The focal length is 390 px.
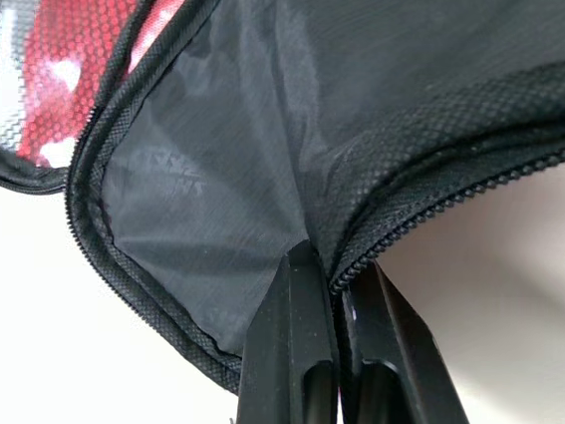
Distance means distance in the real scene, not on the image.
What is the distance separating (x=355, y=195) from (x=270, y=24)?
76 mm

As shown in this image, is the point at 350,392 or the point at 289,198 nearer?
the point at 350,392

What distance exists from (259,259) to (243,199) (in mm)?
18

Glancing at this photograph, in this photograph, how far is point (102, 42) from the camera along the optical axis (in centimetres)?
14.7

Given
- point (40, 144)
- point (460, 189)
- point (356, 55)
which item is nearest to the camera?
point (460, 189)

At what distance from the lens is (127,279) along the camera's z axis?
0.409 ft

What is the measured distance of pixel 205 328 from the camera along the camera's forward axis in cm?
11.3

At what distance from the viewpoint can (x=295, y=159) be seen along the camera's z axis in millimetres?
106

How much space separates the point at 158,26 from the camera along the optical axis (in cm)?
13.7

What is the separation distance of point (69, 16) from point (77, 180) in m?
0.071

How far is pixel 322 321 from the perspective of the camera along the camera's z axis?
0.064 meters

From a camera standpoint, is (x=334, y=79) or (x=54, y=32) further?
(x=54, y=32)

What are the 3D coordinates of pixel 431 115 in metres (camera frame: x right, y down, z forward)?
(0.024, -0.015, 0.062)

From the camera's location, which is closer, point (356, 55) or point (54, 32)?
point (356, 55)

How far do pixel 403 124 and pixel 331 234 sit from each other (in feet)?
0.077

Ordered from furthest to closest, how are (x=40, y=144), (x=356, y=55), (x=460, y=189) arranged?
(x=40, y=144), (x=356, y=55), (x=460, y=189)

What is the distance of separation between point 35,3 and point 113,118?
7.7cm

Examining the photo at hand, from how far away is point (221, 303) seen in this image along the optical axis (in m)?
0.113

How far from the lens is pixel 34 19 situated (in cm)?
16.5

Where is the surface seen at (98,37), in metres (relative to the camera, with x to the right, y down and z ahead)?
(-0.070, -0.066, 0.148)

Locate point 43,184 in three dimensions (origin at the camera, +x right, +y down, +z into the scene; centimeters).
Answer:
(-9.2, -1.1, 15.1)

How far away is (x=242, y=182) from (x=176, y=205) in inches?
0.91

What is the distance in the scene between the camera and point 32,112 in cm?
15.8
